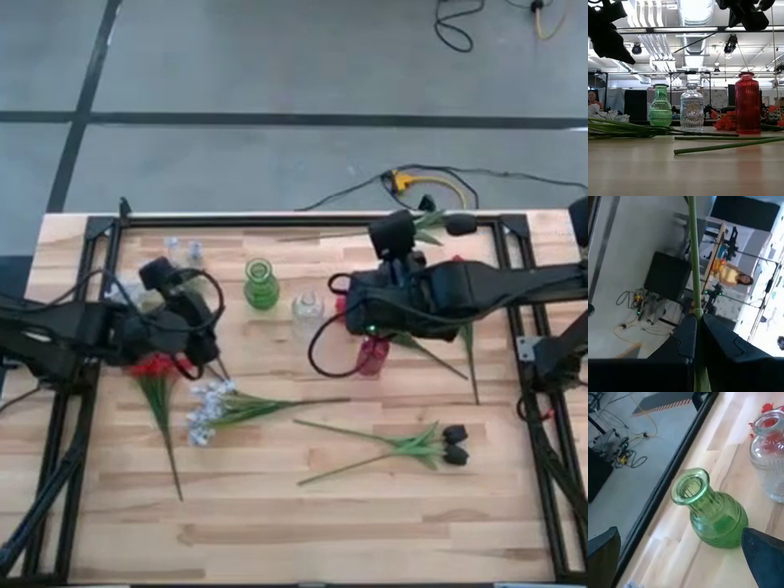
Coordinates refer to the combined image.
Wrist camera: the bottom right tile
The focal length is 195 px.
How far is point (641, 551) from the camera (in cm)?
39.8
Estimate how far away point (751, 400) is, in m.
0.442
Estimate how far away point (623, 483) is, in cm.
239.5
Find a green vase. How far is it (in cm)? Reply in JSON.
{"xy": [711, 517], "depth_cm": 24.3}
